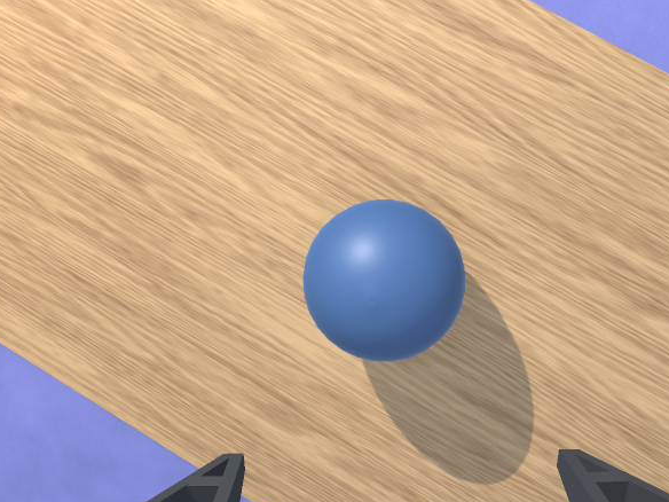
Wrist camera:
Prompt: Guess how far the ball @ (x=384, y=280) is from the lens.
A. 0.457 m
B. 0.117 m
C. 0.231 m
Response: C. 0.231 m

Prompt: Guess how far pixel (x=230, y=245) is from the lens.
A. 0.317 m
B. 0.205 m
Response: A. 0.317 m

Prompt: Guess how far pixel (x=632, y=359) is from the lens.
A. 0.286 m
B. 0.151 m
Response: A. 0.286 m

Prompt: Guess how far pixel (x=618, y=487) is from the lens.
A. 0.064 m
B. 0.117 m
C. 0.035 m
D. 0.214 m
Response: B. 0.117 m

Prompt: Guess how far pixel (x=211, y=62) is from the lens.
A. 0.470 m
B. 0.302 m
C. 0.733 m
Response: B. 0.302 m

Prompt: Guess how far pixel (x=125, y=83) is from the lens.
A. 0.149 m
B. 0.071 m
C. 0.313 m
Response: C. 0.313 m

